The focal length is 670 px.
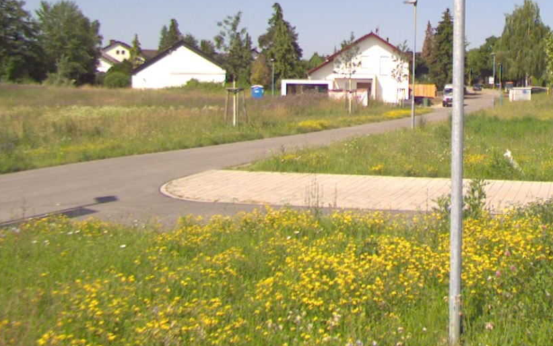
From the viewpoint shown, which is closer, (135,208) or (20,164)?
(135,208)

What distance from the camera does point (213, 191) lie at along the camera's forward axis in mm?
11287

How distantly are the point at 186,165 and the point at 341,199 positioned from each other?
5197 mm

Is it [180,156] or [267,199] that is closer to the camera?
[267,199]

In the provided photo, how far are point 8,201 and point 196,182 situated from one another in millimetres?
2814

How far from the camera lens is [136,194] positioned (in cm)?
1121

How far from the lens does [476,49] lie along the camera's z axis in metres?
3.28

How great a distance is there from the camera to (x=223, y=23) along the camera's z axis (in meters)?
26.6

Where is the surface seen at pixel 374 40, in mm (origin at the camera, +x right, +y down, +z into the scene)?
(11608, -14940, 77780)

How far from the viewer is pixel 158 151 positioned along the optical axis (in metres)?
18.0

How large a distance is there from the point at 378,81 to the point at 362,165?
220 feet

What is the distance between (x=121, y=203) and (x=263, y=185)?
2244mm

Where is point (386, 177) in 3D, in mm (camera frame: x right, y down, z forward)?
(1954, 78, 11854)

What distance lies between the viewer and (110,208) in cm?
1022

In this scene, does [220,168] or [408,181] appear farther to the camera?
[220,168]

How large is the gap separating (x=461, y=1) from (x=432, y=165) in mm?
9072

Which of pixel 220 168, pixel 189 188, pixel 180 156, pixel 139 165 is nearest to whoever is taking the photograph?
pixel 189 188

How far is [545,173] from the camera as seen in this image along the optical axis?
11.1 m

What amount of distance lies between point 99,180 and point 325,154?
412cm

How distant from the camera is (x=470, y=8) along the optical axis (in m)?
3.31

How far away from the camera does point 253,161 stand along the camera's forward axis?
13867 mm

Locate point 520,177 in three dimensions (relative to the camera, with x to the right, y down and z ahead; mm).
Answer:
(4307, 114, 11426)

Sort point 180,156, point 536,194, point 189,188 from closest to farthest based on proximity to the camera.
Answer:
point 536,194, point 189,188, point 180,156
